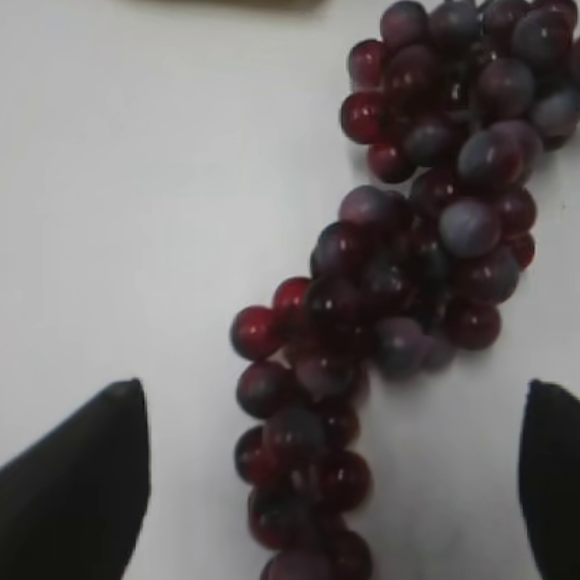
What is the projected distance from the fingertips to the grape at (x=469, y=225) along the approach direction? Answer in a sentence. For the fingertips to be even with the grape at (x=469, y=225), the arm must advance 12.3 centimetres.
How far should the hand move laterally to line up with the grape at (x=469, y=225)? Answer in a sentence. The lateral move that lines the hand up with the grape at (x=469, y=225) is 4.8 centimetres right.
